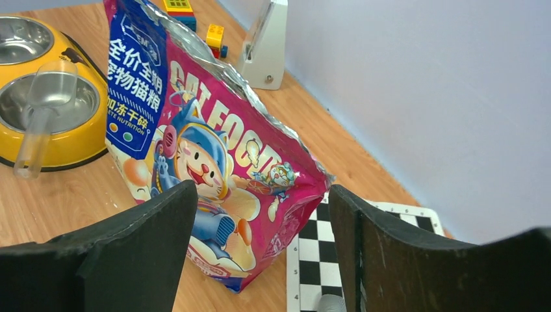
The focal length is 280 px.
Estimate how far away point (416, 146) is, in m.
0.573
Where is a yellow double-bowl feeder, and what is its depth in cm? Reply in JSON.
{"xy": [35, 45], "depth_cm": 52.6}
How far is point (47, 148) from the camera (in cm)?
42.0
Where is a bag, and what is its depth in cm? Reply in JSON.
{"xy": [193, 130], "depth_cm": 26.1}
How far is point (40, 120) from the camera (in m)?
0.410
